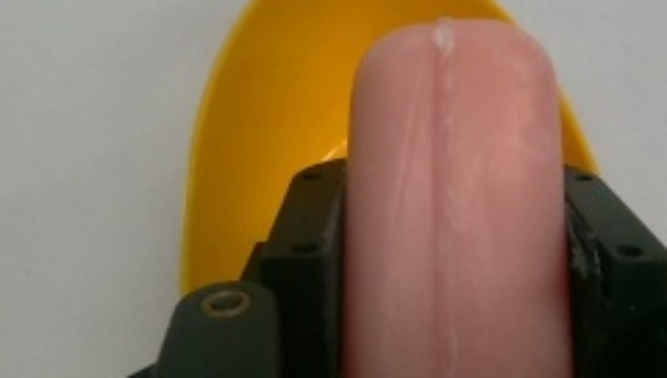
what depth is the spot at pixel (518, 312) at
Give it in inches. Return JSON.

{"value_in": 2.5}

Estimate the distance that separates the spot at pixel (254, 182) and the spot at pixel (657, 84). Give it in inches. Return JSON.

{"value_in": 4.7}

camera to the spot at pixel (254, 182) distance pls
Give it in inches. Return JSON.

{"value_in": 4.6}

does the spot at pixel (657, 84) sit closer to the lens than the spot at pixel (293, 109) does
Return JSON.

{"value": false}

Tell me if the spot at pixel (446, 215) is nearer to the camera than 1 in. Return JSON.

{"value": false}

